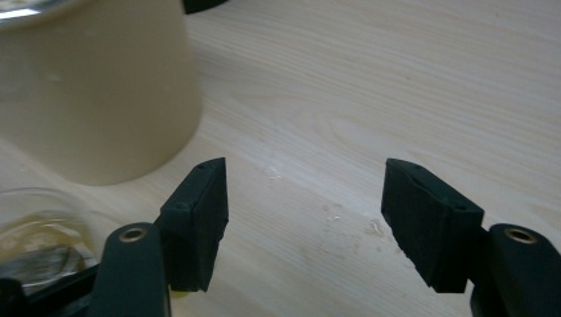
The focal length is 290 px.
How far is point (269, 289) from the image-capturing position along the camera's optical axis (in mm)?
170

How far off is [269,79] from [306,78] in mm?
35

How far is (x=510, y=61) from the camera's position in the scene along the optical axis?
285 millimetres

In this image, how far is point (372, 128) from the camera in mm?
238

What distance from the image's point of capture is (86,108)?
15.1cm

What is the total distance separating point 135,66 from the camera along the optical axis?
15.4 centimetres

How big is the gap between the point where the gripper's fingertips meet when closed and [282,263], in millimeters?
89

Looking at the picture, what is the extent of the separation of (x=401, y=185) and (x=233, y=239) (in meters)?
0.127

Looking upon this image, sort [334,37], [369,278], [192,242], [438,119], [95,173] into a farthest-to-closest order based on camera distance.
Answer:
[334,37] → [438,119] → [95,173] → [369,278] → [192,242]

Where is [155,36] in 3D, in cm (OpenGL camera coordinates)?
(-6.9, 6.8, -15.8)

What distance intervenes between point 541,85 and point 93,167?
38.2 centimetres

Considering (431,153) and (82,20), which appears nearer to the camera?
(82,20)

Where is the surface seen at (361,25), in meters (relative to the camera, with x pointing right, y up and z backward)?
(0.092, 0.149, -0.322)

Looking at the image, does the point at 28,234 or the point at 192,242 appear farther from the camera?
the point at 28,234

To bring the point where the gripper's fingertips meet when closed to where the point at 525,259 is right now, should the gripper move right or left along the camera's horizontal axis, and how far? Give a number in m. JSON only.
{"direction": "right", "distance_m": 0.041}

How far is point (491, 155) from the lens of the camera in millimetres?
223

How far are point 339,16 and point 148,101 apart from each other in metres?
0.252

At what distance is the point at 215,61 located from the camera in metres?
0.289

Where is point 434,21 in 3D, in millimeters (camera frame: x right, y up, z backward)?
(176, 156, -325)

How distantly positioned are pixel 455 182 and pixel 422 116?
0.065m

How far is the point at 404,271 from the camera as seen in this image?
0.175 meters

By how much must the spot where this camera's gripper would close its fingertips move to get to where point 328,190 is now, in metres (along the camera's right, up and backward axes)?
(0.026, -0.017, -0.094)

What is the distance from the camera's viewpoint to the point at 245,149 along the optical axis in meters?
0.227

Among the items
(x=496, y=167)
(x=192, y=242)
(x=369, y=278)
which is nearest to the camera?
(x=192, y=242)

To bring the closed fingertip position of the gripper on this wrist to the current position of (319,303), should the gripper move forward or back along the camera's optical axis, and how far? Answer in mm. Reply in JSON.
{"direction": "forward", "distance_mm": 53}

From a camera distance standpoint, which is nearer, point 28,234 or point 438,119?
point 28,234

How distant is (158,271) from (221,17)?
0.338 meters
